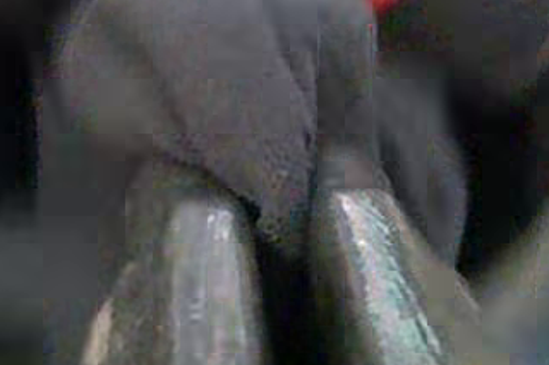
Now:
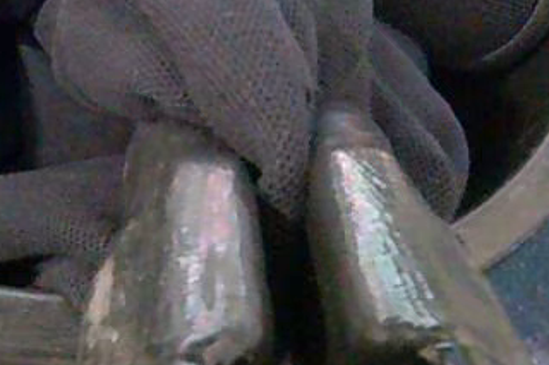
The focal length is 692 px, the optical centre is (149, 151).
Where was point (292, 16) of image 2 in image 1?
on the gripper
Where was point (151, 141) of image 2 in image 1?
on the gripper
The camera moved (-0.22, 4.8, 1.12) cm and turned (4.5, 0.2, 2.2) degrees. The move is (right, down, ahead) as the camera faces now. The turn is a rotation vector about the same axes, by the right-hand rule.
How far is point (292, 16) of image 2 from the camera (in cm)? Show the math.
Match in image 1: it moves with the camera, so can't triangulate
Depth by eye: about 8.7 cm
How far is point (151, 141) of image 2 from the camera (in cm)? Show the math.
Match in image 1: it moves with the camera, so can't triangulate
Depth by eye: about 7.5 cm
